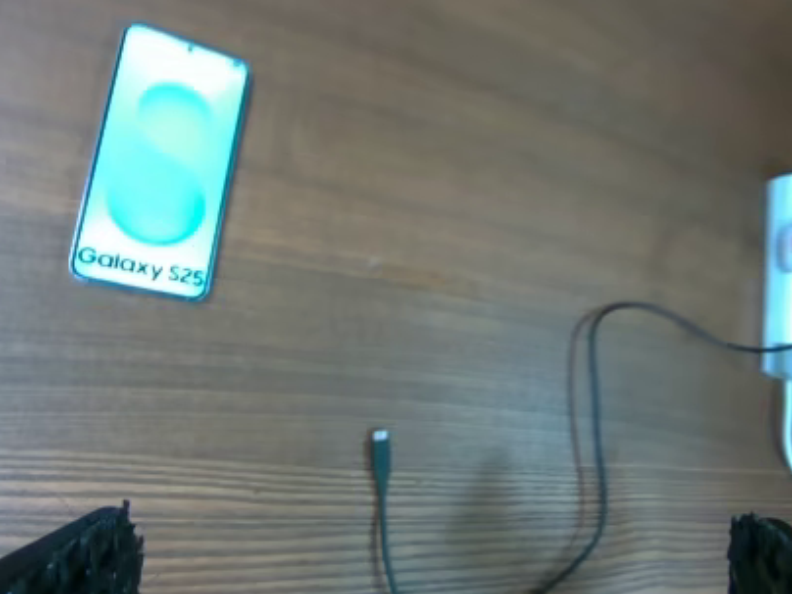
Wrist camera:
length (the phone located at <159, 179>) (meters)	0.147
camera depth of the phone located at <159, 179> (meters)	0.354
